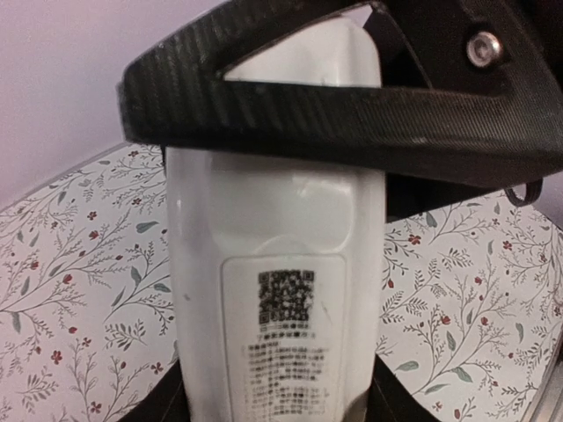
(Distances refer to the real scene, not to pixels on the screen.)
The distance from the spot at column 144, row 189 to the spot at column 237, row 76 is 42.5 cm.
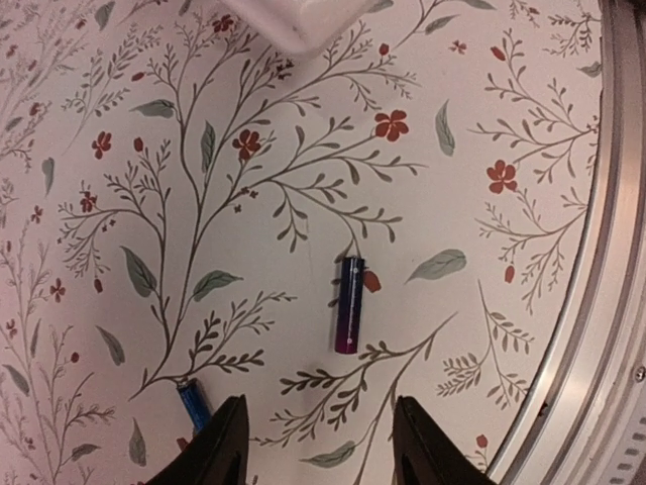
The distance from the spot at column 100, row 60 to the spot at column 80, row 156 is 7.3 cm.
